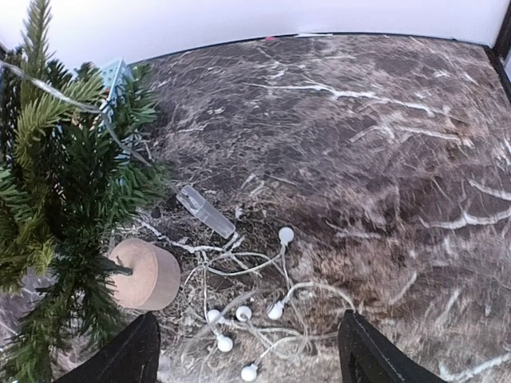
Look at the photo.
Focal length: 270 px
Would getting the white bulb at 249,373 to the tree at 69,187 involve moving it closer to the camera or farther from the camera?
closer
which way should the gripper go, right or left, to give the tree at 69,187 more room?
right
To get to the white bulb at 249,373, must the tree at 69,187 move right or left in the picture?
right
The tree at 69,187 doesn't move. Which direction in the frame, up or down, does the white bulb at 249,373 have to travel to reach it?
up
